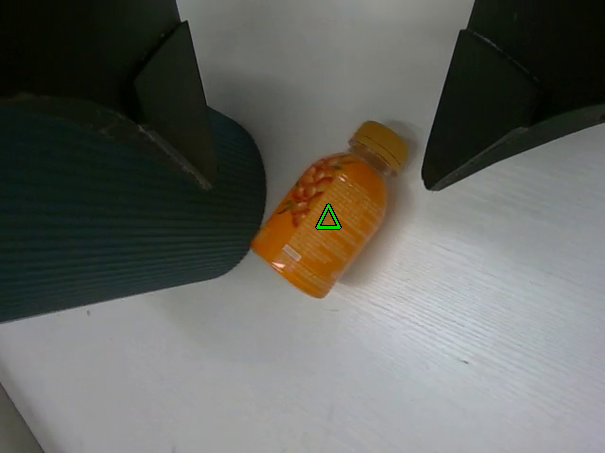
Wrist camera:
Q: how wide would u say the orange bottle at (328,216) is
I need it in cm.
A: 5.9 cm
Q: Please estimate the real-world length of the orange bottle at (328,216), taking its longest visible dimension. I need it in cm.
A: 11.8 cm
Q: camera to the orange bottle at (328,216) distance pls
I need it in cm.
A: 22.3 cm
